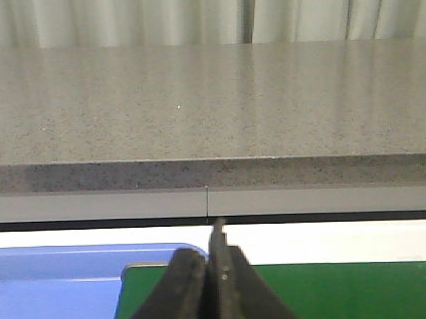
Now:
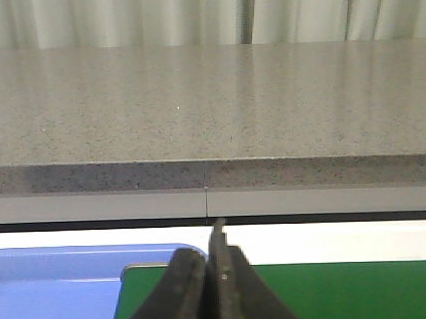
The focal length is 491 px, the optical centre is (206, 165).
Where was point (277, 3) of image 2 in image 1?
[278, 2]
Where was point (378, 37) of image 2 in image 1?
[378, 36]
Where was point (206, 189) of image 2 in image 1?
[207, 188]
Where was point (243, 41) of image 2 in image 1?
[243, 40]
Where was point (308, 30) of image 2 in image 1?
[309, 29]
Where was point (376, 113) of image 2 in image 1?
[377, 113]
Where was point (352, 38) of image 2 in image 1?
[352, 37]
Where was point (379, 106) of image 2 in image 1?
[380, 106]
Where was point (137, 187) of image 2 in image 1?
[137, 186]
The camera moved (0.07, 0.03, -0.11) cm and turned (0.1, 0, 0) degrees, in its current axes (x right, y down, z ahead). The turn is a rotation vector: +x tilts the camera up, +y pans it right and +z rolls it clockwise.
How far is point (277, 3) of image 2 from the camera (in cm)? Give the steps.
Match in image 1: (278, 2)
Lens distortion: small
Without the rotation = (278, 2) rotated by (-0.1, 0, 0) degrees = (278, 3)
Shift in x = 278 - 277 = 1 px, too small to triangulate
Estimated depth: about 114.7 cm
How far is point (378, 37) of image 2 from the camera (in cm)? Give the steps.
Match in image 1: (378, 36)
Lens distortion: small
Without the rotation = (378, 36) rotated by (-0.1, 0, 0) degrees = (378, 37)
Shift in x = 378 - 378 = 0 px, too small to triangulate
Estimated depth: about 117.7 cm
